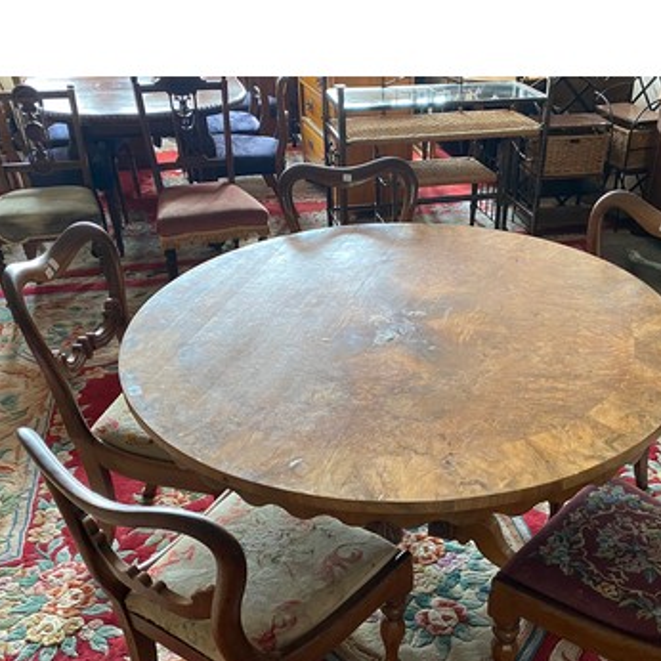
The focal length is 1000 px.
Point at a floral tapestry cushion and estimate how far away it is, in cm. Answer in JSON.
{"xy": [272, 574], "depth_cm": 182.2}
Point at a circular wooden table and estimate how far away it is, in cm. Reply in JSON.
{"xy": [405, 373], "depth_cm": 185.8}
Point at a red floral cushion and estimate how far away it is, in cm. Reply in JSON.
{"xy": [633, 566], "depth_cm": 183.1}
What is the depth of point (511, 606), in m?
1.860
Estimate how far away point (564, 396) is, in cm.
179.1
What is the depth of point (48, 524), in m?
2.575
